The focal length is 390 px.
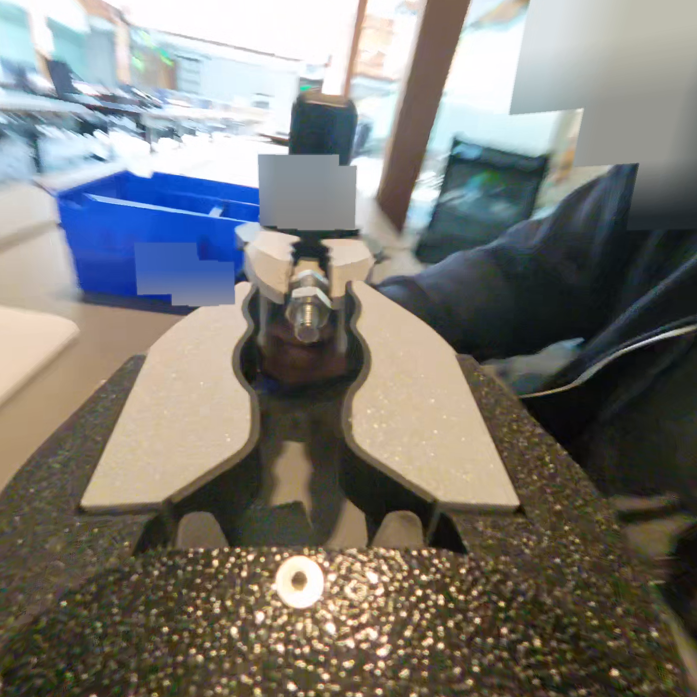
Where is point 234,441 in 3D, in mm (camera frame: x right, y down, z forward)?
(-22, 17, 71)

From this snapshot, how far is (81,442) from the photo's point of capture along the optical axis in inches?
2.64

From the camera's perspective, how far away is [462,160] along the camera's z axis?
162.5 centimetres

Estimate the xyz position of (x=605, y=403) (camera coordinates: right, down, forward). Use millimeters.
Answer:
(206, 42, 348)

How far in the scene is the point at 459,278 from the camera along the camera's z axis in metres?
0.42

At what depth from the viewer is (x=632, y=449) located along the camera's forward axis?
1.051 ft

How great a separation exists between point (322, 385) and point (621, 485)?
23.6 cm

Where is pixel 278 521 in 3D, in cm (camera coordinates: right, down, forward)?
(-4.1, 9.4, 21.8)

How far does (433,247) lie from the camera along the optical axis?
1694mm

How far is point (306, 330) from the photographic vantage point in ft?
0.50

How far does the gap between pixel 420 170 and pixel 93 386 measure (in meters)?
1.80

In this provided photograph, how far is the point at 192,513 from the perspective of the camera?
0.06 meters

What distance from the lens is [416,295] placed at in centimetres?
38.3

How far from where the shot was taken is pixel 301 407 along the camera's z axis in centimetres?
30.7
